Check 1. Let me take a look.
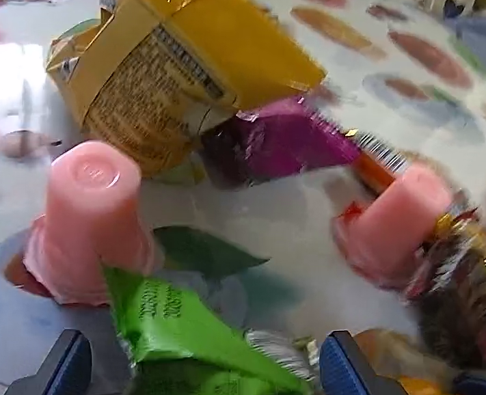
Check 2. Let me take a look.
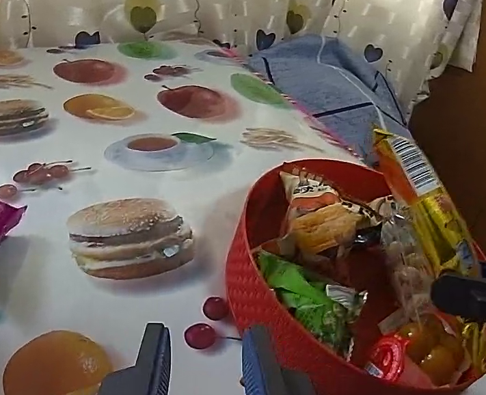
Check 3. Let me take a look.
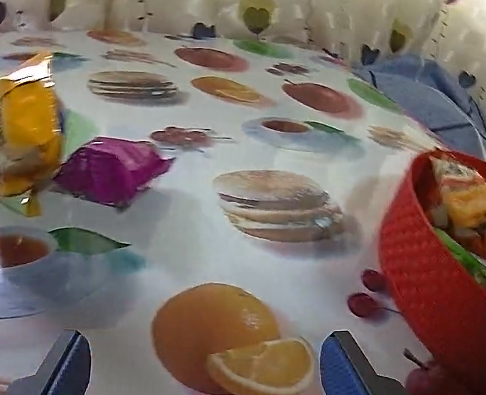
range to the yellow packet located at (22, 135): 19 cm
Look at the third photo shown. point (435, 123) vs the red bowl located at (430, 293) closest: The red bowl located at (430, 293)
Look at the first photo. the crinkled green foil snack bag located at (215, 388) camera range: 9 cm
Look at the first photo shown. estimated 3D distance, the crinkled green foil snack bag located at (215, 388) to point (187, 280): 7 cm
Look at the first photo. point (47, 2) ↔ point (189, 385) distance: 28 cm
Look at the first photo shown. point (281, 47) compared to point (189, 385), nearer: Point (189, 385)
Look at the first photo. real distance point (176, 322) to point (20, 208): 9 cm
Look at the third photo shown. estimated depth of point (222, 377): 18 cm
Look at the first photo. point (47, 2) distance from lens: 25 cm
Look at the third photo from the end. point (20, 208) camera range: 14 cm
